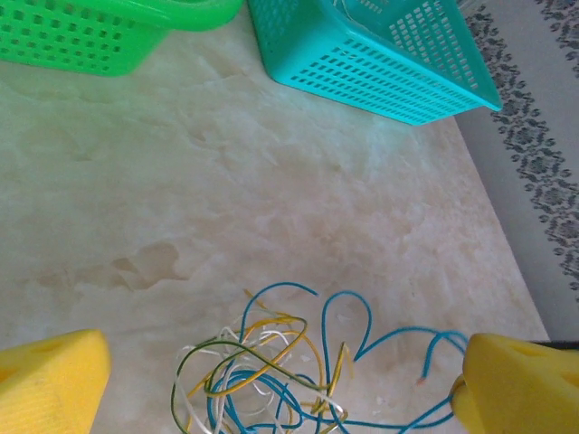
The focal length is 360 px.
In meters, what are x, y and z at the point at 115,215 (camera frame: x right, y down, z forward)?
(-0.101, -0.003, 0.213)

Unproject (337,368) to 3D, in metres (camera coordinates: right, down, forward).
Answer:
(0.041, 0.112, 0.266)

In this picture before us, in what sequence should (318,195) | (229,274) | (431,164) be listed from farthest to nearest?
(431,164) → (318,195) → (229,274)

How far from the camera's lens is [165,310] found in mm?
210

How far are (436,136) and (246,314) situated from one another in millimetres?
462

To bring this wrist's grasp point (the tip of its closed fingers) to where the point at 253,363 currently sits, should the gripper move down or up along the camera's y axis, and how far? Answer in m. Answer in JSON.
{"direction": "down", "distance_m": 0.058}

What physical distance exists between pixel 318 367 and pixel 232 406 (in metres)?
0.08

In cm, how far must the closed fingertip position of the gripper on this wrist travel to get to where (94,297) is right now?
14.1

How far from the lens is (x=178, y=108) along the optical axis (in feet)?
0.89

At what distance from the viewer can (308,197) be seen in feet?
1.06

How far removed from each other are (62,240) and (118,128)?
85mm

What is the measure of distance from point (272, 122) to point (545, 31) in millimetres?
588

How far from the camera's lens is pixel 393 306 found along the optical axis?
342 mm

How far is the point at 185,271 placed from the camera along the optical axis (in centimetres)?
22.7

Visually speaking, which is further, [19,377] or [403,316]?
[403,316]

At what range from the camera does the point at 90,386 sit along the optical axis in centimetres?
8.7

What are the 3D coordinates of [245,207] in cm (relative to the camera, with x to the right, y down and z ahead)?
(-2.9, -1.0, 27.6)

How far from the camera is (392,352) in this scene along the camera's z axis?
0.32 meters

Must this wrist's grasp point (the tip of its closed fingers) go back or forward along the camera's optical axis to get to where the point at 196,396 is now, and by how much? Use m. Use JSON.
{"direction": "forward", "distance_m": 0.110}

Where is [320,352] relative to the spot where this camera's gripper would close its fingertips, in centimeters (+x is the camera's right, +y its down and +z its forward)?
(2.7, 6.6, 17.5)

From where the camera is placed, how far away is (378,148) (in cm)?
43.5

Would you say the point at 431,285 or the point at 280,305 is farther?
the point at 431,285

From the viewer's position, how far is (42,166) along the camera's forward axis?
7.79 inches

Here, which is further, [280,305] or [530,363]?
[280,305]

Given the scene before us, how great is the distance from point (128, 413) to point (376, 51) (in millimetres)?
320

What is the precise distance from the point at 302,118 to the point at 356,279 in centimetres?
16.8

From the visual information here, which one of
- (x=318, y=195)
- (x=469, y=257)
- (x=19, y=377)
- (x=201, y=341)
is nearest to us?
(x=19, y=377)
